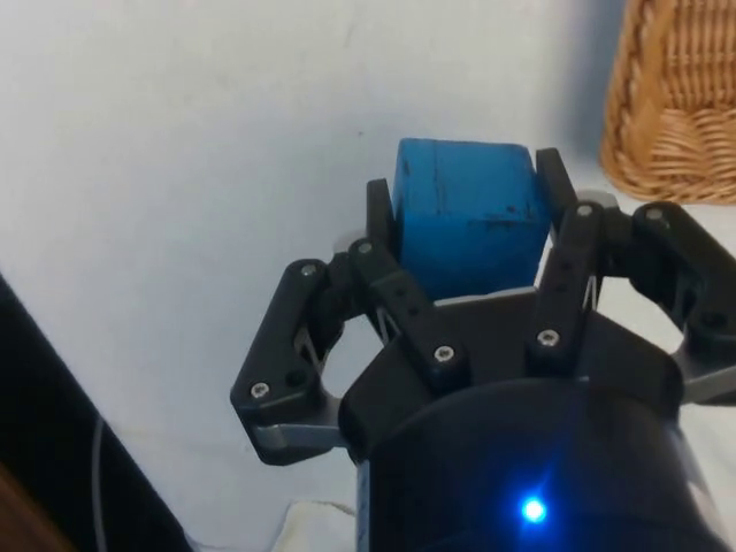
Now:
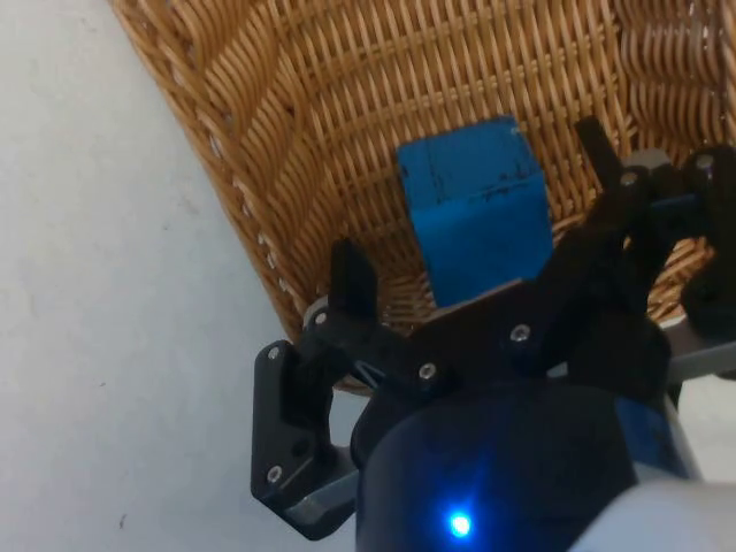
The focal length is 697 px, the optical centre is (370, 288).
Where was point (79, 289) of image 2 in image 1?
[396, 32]
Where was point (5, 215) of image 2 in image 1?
out of view
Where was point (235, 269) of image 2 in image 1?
[533, 59]
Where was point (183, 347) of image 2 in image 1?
[446, 121]
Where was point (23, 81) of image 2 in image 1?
out of view
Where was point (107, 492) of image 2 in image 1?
[304, 240]
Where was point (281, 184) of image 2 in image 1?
out of view
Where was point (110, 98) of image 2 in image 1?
out of view
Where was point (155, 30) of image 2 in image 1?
out of view
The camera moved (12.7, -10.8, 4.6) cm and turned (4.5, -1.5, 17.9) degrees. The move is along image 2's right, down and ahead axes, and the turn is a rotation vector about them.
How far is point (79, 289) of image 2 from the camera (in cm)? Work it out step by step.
In image 1: (396, 32)
Lens distortion: small
Corrected for the turn = (396, 32) rotated by (-4.5, 1.5, -17.9) degrees = (343, 93)
Disparity in x = 343 - 79 = 264 px
Pixels from centre = 343 - 370 = -27 px
Depth = (focal length * move right - pixels from centre * move ahead) / disparity = (697 * 12.7 - (-27) * 4.6) / 264 = (8851.9 - (-124.2)) / 264 = 8976.1 / 264 = 34.0 cm
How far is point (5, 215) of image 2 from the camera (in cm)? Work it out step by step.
In image 1: out of view, so can't triangulate
Estimated depth: about 31.6 cm
